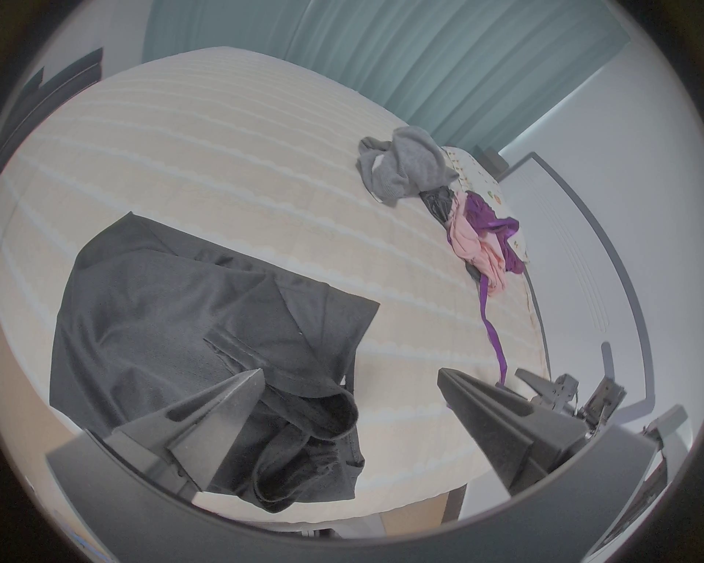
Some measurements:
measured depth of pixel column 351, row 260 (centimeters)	25
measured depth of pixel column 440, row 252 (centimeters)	37
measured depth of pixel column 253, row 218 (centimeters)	20
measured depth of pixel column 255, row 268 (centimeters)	17
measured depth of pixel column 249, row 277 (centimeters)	16
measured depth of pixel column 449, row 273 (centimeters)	36
